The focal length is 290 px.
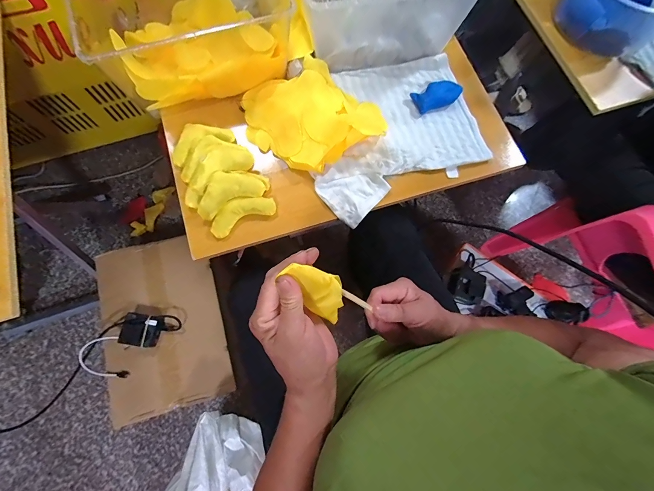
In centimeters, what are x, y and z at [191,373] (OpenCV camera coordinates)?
(-32.7, 30.9, 71.1)

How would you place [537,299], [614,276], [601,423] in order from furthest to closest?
[537,299]
[614,276]
[601,423]

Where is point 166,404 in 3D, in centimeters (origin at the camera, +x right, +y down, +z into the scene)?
(-37.9, 37.5, 69.6)

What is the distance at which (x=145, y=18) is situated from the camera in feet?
2.14

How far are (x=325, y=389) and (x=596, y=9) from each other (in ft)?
2.53

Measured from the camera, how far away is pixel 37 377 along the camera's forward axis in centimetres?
85.3

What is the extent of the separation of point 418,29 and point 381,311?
50.2 centimetres

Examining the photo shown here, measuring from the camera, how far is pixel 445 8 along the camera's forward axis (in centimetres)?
49.5

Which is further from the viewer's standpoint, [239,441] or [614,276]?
[614,276]

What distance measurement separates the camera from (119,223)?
1.00m

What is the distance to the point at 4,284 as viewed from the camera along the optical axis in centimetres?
39.9

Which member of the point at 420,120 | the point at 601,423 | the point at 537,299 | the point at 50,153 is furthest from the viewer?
the point at 50,153

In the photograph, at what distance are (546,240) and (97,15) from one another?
1.18 meters

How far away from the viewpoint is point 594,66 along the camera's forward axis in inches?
21.14

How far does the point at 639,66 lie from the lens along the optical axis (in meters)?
0.54

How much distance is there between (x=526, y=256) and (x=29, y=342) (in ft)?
5.20

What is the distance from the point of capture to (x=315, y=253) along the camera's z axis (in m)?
0.27

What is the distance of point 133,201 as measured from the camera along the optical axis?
1024 millimetres

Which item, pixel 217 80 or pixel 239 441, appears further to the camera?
pixel 239 441

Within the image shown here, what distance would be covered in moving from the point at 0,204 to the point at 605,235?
1065 millimetres

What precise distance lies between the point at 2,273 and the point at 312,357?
1.496 feet

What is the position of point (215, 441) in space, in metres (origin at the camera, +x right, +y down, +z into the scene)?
(-0.230, 0.402, 0.604)

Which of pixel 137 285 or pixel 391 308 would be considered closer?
pixel 391 308
